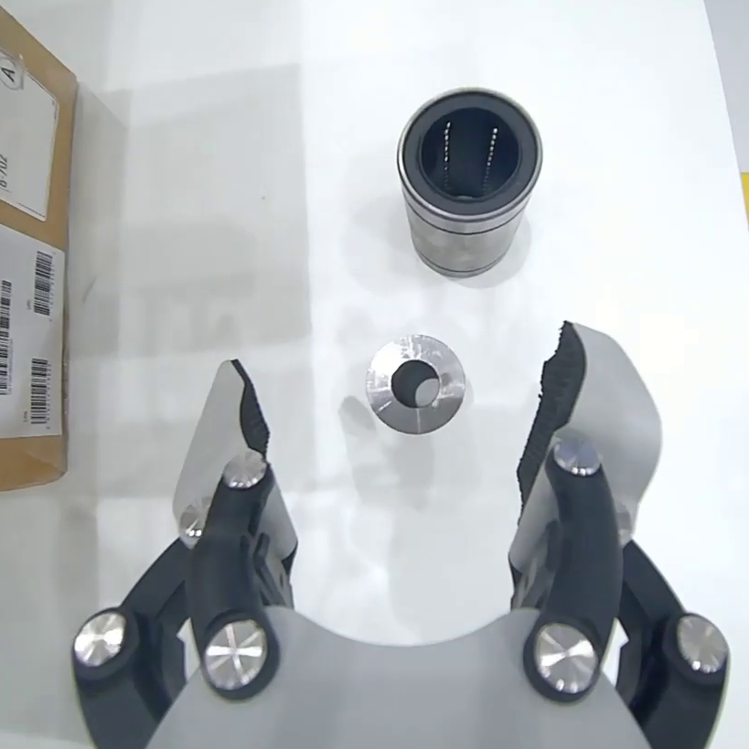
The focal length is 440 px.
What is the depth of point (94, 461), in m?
0.223
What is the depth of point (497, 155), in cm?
17.1
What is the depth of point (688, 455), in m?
0.197
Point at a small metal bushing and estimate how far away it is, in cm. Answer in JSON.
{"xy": [469, 150], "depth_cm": 17.7}
